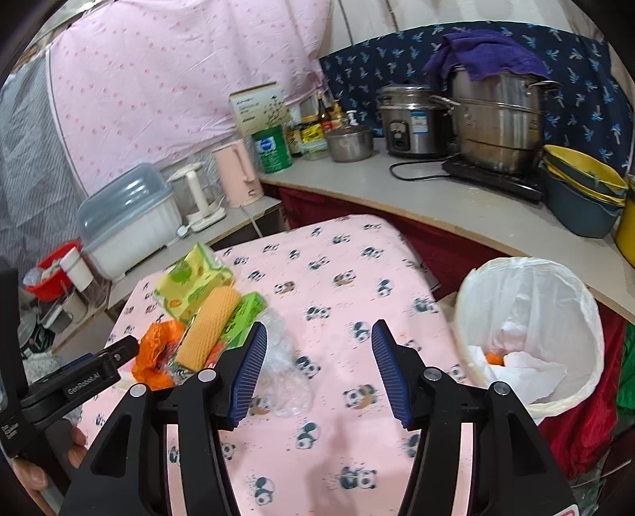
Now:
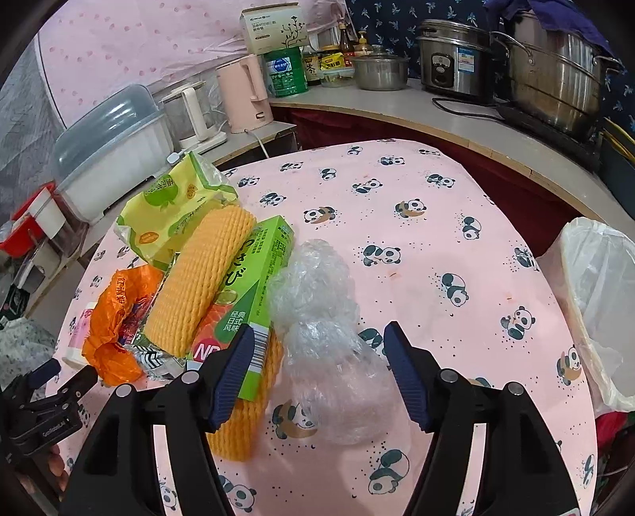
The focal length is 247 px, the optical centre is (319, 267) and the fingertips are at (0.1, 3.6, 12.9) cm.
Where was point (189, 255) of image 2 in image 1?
[203, 316]
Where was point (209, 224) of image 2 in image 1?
[213, 297]
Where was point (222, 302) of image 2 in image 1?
[222, 342]
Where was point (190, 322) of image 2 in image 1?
[204, 352]
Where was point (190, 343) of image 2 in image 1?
[204, 363]
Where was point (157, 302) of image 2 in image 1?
[184, 343]
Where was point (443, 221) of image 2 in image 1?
[365, 285]
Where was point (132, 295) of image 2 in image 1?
[164, 339]
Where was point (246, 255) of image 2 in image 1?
[236, 316]
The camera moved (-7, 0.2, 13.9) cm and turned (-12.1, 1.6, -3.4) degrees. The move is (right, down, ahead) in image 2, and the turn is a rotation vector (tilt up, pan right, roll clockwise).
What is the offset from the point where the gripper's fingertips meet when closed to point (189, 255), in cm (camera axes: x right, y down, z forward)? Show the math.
Same point in image 1: (203, 316)
Lens distortion: too large to triangulate
Depth ≈ 18.8 cm
Right of the camera ≈ -10.9 cm
Down from the camera ≈ -1.0 cm
Offset = (right, down, depth) − fingertips = (-10.9, -1.0, 18.8) − (0.1, 3.6, 12.9) = (-11.0, -4.6, 5.9) cm
If I closed now, would that point be between the fingertips? no
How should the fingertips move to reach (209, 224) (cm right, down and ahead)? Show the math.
Same point in image 1: (213, 297)
Lens distortion: too large to triangulate
Depth ≈ 20.4 cm
Right of the camera ≈ -9.9 cm
Down from the camera ≈ -3.8 cm
Offset = (right, down, depth) − fingertips = (-9.9, -3.8, 20.4) − (0.1, 3.6, 12.9) = (-10.0, -7.4, 7.5) cm
If I closed now, would that point be between the fingertips? no
